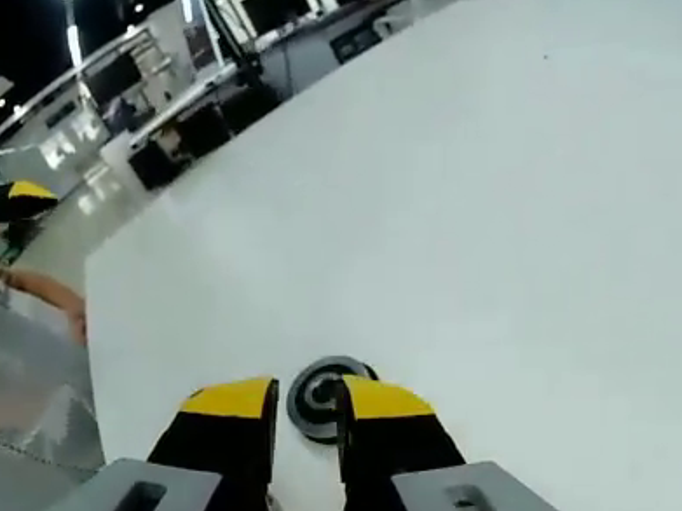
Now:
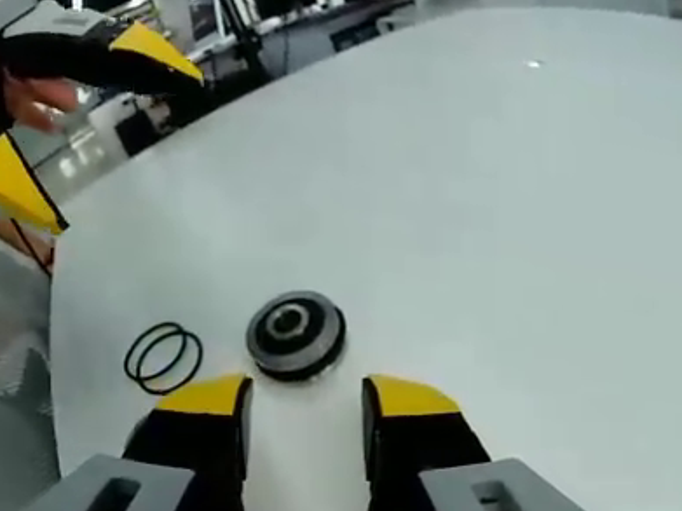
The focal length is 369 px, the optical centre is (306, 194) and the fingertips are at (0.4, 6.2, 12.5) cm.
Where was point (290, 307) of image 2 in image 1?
[325, 376]
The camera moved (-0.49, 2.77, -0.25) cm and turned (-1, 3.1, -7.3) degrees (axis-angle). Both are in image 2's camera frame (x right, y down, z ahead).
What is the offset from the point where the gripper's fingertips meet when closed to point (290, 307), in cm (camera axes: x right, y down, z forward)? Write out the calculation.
Match in image 1: (325, 376)
Lens distortion: too large to triangulate
Estimated depth ~ 15.5 cm
Right of the camera ~ -0.7 cm
Down from the camera ~ 4.9 cm
Offset = (right, down, depth) - fingertips = (-0.7, 4.9, 15.5) - (0.4, 6.2, 12.5) = (-1.1, -1.3, 3.0) cm
Between the fingers? no
